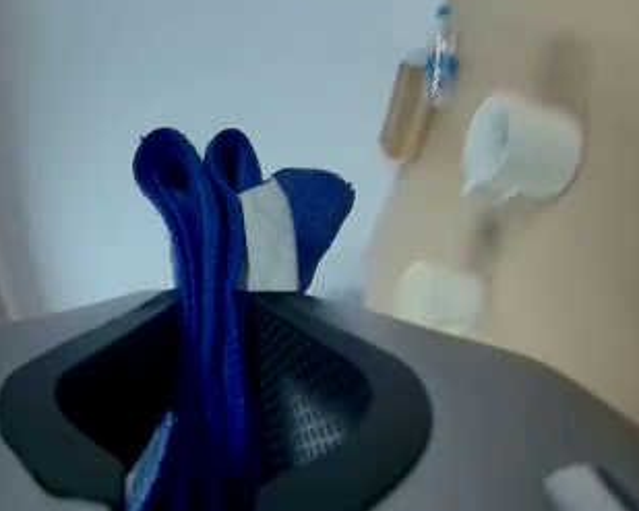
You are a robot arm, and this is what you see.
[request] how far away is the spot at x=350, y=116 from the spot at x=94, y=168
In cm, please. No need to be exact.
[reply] roughly 94 cm
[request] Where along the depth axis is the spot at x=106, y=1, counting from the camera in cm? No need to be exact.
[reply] roughly 55 cm
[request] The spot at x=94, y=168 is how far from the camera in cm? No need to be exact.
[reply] roughly 93 cm
